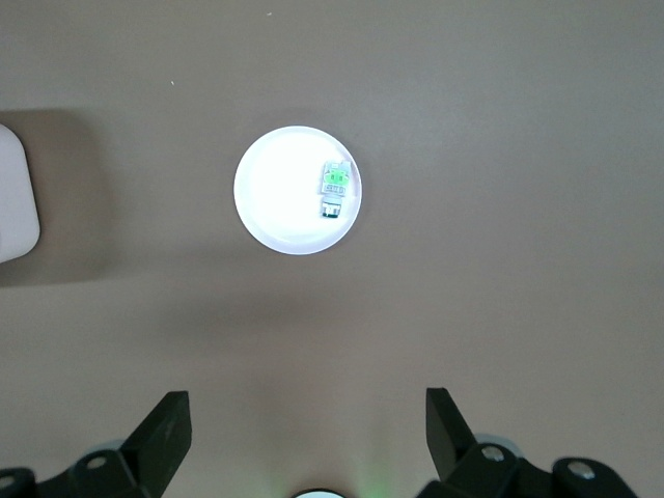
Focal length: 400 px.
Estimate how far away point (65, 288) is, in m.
0.623
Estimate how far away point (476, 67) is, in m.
0.563
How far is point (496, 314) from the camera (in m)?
0.629
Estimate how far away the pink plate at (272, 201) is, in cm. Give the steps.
Real span: about 18.5 cm
Edge pixels: (297, 126), (297, 254)
Span in pixels = 254 - 126 = 128 px
Distance = focal length * real span / span in pixels = 400 * 18.5 / 128 = 57.8 cm
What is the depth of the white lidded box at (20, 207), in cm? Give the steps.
Real span: about 16.4 cm
Edge pixels: (20, 141), (20, 256)
Span in pixels = 256 - 141 = 115 px
Distance = focal length * real span / span in pixels = 400 * 16.4 / 115 = 57.0 cm
